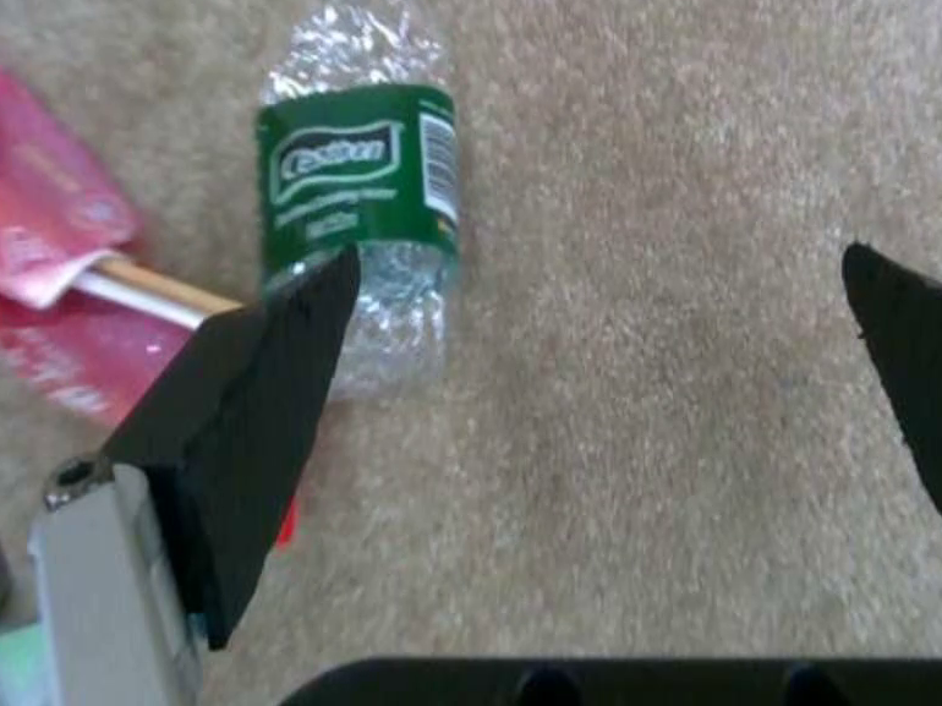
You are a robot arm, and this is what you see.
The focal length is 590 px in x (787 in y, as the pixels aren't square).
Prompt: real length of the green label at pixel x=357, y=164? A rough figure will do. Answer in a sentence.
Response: Tip to tip, the green label at pixel x=357, y=164 measures about 7 cm.

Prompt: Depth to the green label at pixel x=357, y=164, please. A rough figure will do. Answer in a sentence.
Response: The z-distance from the camera to the green label at pixel x=357, y=164 is 20 cm.

